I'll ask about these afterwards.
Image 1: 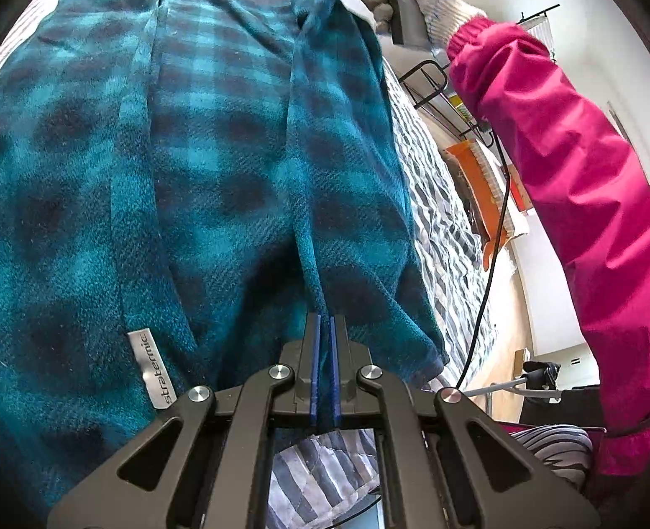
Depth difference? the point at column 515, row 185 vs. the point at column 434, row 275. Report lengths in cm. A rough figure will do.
137
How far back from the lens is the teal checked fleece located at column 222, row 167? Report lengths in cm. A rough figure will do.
13
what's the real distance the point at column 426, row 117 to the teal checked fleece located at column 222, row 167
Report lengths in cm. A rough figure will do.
221
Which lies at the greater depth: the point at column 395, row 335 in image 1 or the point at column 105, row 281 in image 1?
point at column 395, row 335 in image 1
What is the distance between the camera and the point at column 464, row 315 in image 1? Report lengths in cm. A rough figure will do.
28
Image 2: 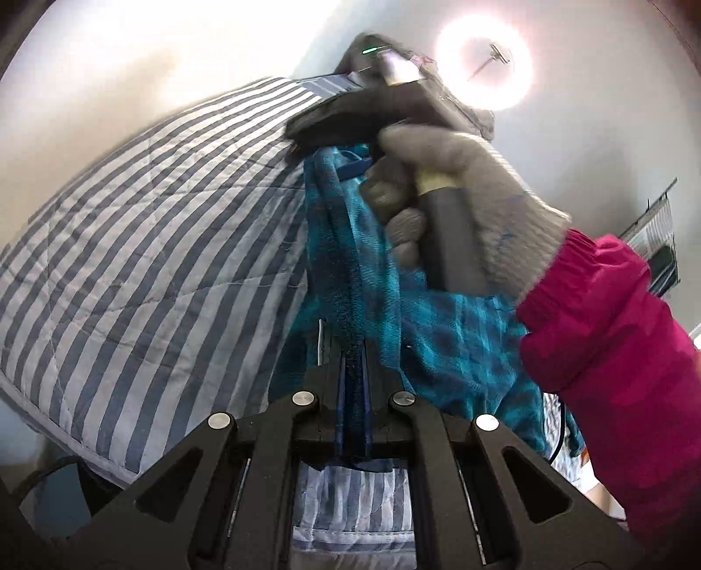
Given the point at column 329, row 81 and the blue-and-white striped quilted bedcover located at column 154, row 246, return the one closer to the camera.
blue-and-white striped quilted bedcover located at column 154, row 246
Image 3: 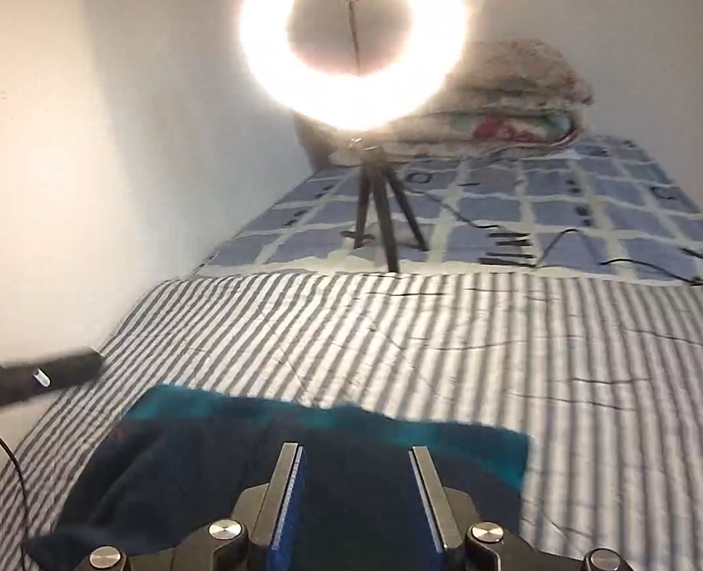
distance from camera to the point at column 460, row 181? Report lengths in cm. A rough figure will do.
82
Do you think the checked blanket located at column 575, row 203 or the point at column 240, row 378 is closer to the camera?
point at column 240, row 378
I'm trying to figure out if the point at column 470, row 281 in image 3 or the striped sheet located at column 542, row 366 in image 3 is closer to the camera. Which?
striped sheet located at column 542, row 366 in image 3
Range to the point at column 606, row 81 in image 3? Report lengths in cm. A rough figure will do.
111
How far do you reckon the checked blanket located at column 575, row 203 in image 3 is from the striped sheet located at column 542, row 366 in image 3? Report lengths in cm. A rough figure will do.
45
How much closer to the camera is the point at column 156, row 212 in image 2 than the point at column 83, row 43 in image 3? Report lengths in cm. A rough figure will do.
28
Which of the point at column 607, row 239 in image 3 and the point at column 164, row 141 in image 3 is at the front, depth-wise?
point at column 607, row 239 in image 3
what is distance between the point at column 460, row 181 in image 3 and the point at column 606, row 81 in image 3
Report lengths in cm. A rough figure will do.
92
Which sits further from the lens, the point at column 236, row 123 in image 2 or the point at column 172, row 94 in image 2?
point at column 236, row 123 in image 2
